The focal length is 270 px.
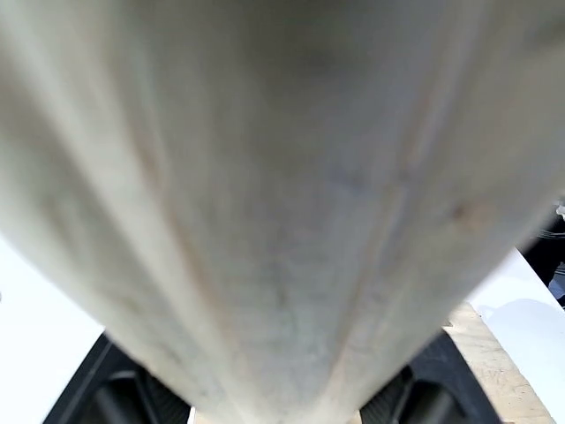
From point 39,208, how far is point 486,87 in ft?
0.474

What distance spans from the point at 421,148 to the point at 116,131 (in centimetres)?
6.8

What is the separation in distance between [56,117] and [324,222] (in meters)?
0.088

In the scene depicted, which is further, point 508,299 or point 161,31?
point 508,299

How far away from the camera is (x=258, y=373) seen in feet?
0.159

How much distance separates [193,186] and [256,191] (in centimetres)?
1.5

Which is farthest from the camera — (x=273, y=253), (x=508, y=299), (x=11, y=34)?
(x=508, y=299)

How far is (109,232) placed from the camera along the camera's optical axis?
6.8cm

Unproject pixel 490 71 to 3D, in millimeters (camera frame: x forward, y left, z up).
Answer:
(49, -38, 29)

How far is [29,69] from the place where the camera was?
7.9cm

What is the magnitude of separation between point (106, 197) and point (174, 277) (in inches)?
1.37

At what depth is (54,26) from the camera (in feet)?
0.216

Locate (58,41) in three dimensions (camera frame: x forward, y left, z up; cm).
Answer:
(6.8, 5.7, 4.9)

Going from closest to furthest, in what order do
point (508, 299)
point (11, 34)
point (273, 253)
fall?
point (273, 253), point (11, 34), point (508, 299)

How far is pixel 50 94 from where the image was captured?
0.078 metres

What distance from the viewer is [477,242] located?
0.055 metres

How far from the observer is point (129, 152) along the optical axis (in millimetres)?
64

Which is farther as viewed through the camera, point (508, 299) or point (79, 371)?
point (508, 299)

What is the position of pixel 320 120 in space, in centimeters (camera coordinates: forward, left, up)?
(4.7, -0.7, 1.9)

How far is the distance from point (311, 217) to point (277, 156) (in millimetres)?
13

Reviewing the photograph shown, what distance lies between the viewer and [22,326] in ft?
0.632

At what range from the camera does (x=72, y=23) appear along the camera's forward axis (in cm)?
6.2

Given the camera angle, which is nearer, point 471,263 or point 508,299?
point 471,263
